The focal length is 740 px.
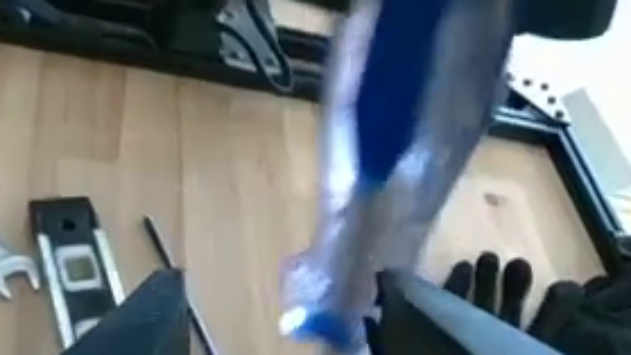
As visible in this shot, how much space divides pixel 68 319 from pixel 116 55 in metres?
0.247

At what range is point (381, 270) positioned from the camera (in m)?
0.106

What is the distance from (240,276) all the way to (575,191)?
1.157 feet

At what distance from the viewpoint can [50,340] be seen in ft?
1.310

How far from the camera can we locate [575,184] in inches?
27.32

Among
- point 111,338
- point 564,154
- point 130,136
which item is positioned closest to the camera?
point 111,338

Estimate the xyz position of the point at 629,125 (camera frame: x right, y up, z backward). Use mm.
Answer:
(352, 59, -882)

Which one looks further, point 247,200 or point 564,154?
point 564,154

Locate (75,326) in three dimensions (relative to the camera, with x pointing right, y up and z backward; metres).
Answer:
(-0.134, -0.084, -0.396)

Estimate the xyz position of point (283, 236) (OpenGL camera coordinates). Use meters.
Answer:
(-0.024, -0.042, -0.523)

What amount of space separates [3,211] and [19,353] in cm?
9.9

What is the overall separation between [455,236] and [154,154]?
0.800 feet

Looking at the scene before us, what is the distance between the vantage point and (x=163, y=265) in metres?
0.465

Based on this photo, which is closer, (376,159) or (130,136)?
(376,159)

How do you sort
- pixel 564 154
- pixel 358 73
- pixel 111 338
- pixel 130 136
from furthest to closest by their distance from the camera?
pixel 564 154 > pixel 130 136 > pixel 358 73 > pixel 111 338

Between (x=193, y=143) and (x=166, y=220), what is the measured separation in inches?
3.16

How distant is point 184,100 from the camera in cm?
57.7

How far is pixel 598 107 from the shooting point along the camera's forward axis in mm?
886

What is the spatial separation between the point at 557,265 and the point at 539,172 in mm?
110

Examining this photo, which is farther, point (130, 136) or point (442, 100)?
point (130, 136)

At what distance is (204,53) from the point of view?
589 millimetres

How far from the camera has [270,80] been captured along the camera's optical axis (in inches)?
24.08

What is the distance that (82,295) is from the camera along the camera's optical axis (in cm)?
41.1
